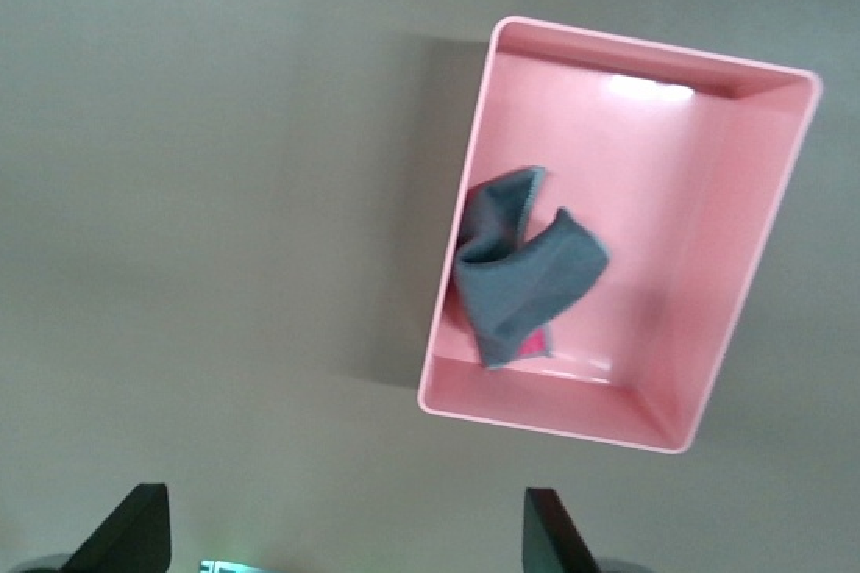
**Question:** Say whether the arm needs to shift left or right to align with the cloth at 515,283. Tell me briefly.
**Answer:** With respect to the fingers, the cloth at 515,283 is located on the right.

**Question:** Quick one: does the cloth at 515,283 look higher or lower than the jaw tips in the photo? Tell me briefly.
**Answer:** In the photo, the cloth at 515,283 appears higher than the jaw tips.

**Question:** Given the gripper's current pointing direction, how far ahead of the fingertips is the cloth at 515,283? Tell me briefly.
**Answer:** The gripper's remaining advance to be level with the cloth at 515,283 is 0.354 metres.

